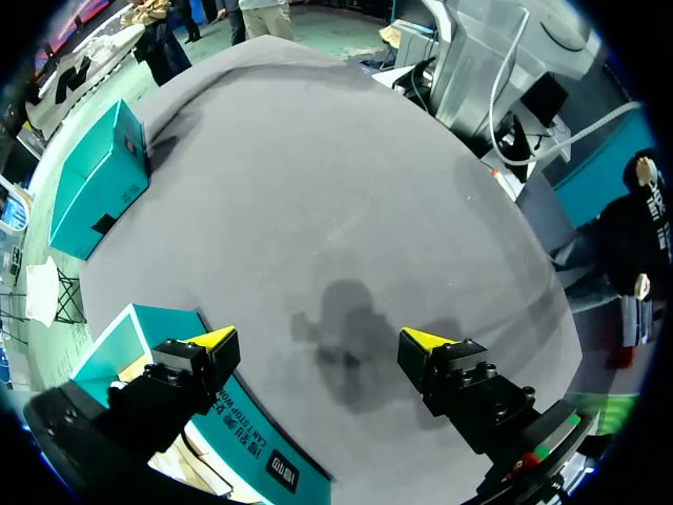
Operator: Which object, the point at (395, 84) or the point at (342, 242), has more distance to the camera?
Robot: The point at (395, 84) is more distant.
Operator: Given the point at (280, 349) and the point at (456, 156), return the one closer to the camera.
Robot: The point at (280, 349) is closer to the camera.
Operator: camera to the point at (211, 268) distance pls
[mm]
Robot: 318mm from the camera.
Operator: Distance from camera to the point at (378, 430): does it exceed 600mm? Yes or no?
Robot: No
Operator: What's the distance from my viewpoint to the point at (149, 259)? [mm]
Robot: It's roughly 320mm from the lens.
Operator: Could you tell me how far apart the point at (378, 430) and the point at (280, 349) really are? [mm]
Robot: approx 198mm
